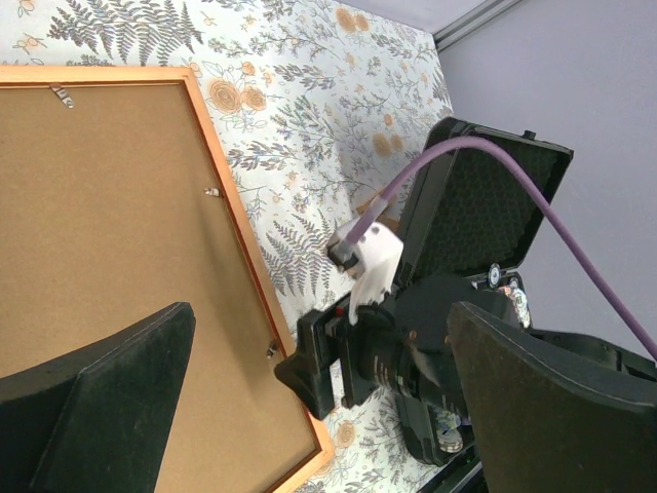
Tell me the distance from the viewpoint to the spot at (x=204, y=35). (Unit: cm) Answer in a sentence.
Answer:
The spot at (x=204, y=35) sits 49.8 cm from the camera.
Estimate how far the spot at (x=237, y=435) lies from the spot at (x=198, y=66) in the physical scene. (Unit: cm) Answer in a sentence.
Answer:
Measured in 3D, the distance from the spot at (x=198, y=66) to the spot at (x=237, y=435) is 38.6 cm.
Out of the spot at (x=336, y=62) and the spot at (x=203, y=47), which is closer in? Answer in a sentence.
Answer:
Between the spot at (x=336, y=62) and the spot at (x=203, y=47), the one that comes first in depth is the spot at (x=203, y=47).
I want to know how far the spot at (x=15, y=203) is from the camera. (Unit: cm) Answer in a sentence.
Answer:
The depth of the spot at (x=15, y=203) is 34.0 cm.
